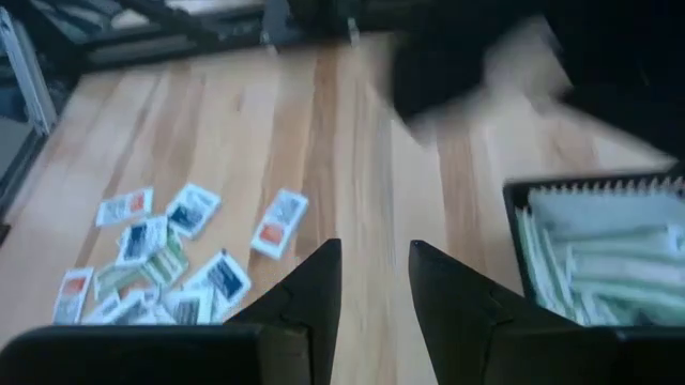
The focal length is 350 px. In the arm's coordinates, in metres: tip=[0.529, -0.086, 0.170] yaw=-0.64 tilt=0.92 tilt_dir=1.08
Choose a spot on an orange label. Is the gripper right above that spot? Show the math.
Orange label: pixel (272, 231)
Going straight down, the gripper lands at: (403, 338)
Gap right in the picture ≈ -0.111 m
Gap up in the picture ≈ 0.096 m
Picture right, in the arm's axes = (cos(yaw), sin(yaw)) = (cos(-0.64), sin(-0.64)) = (0.802, -0.597)
Picture up, in the arm's axes = (-sin(yaw), cos(yaw)) = (0.597, 0.802)
Move = gap right * picture right + gap up * picture up = -0.111 * (0.802, -0.597) + 0.096 * (0.597, 0.802) = (-0.032, 0.143) m
New position = tip + move = (0.529, -0.086) + (-0.032, 0.143) = (0.497, 0.057) m
Length of the move = sqrt((-0.032)^2 + 0.143^2) = 0.147 m
Lined up (within 0.02 m)? 0.147 >= 0.02, so no
